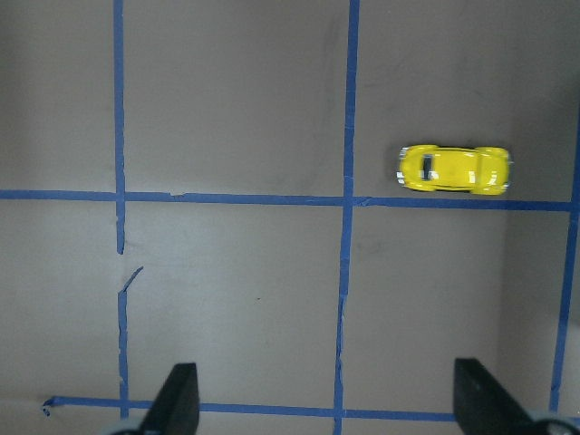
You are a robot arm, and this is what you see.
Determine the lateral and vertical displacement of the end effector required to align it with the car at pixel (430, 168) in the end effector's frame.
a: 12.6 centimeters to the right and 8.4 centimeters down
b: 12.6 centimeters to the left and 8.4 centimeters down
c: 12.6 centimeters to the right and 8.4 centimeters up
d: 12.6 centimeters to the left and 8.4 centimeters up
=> c
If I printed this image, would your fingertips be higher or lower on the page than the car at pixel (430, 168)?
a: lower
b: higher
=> a
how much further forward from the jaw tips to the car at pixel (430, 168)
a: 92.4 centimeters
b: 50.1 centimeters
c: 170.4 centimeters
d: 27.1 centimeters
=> d
